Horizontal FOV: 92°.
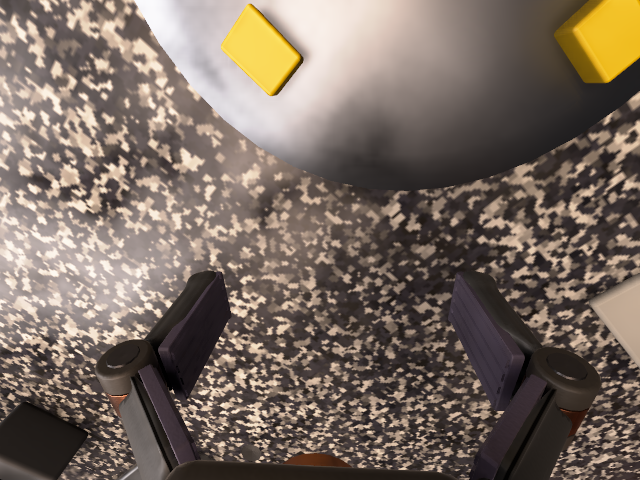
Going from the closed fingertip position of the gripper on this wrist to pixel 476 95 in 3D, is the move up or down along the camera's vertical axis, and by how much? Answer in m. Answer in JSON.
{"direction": "up", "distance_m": 0.061}

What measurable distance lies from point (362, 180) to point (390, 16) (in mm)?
42

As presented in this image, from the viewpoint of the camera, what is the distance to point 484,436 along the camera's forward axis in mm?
243

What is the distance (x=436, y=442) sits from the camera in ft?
0.821

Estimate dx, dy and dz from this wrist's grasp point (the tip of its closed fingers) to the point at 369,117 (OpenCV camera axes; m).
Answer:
(0.006, -0.057, -0.049)

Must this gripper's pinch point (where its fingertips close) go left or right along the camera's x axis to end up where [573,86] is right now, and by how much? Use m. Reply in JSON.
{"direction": "right", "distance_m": 0.058}

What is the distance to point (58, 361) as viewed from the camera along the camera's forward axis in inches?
9.15

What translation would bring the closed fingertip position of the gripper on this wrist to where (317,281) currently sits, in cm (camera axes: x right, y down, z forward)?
(-0.9, 0.2, 5.2)

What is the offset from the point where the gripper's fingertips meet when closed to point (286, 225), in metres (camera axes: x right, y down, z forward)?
(-0.026, -0.031, 0.037)

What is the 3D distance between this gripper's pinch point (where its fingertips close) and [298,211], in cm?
5.4

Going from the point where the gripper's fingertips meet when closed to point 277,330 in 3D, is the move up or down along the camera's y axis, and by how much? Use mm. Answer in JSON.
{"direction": "down", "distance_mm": 37}

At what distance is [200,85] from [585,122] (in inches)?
4.23

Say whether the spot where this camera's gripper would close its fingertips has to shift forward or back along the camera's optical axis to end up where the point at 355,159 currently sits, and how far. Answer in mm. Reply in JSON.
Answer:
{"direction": "back", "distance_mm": 43}

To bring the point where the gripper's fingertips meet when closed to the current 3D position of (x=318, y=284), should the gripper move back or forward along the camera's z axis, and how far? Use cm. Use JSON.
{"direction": "forward", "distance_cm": 5.3}

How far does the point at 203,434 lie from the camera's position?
0.264 meters

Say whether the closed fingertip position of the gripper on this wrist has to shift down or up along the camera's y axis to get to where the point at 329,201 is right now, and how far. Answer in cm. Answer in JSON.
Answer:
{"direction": "up", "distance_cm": 4.4}

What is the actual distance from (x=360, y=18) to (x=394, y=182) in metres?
0.044

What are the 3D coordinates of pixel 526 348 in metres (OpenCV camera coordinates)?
(0.060, 0.031, 0.090)

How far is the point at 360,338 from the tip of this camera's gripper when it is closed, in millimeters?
84

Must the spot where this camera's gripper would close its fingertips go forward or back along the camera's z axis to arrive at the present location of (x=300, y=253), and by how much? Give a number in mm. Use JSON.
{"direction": "forward", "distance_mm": 44}
